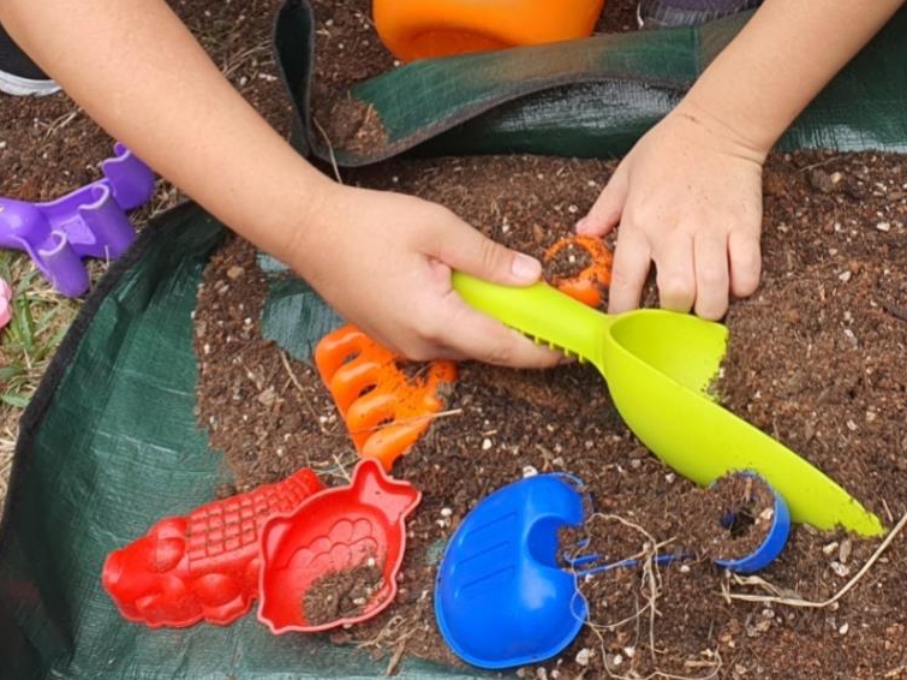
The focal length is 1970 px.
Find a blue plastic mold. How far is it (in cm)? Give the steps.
Pixel: (513, 577)
Endpoints: (487, 666), (544, 473)
Size in the image = √((544 - 487)² + (666 - 473)²) = 201 px
Physical size ≈ 9.1 cm
Distance from the camera = focal length × physical size / size in the image = 1970 × 9.1 / 201 = 89.2 cm
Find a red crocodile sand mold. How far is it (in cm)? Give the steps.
Pixel: (200, 558)
Endpoints: (120, 610), (321, 483)
Size in the image = √((321 - 120)² + (610 - 483)²) = 238 px
Physical size ≈ 11.4 cm
Distance from the camera = focal length × physical size / size in the image = 1970 × 11.4 / 238 = 94.4 cm
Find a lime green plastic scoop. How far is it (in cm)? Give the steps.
Pixel: (669, 395)
Endpoints: (460, 273), (882, 532)
Size in the image = √((882 - 460)² + (532 - 273)²) = 495 px
Physical size ≈ 22.5 cm
Distance from the camera = focal length × physical size / size in the image = 1970 × 22.5 / 495 = 89.5 cm
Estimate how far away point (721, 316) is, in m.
0.93
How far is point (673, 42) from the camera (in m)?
1.02
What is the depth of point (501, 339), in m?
0.91
